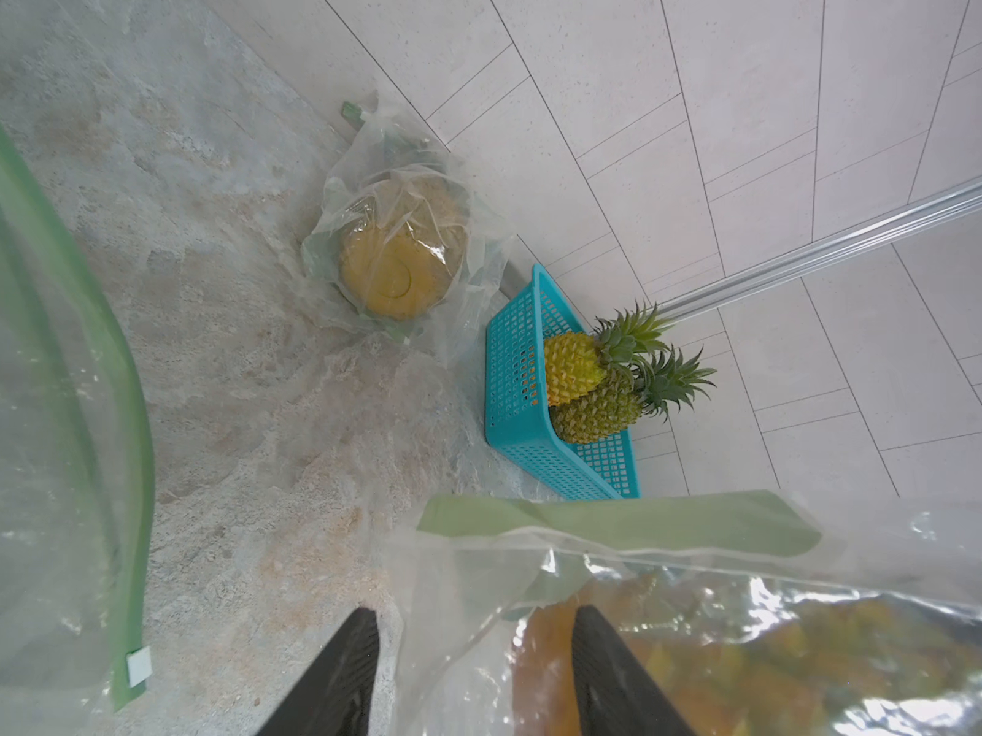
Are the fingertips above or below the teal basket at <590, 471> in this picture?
below
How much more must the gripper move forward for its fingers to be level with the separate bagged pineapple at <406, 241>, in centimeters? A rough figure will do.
26 cm
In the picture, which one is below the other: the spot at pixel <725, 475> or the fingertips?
the fingertips
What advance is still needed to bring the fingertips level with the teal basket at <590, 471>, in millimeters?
338 mm
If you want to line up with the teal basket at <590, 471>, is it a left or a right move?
right
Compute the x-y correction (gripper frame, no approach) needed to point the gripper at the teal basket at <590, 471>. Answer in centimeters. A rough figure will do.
right by 14 cm; down by 22 cm
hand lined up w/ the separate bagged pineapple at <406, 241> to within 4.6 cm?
nope
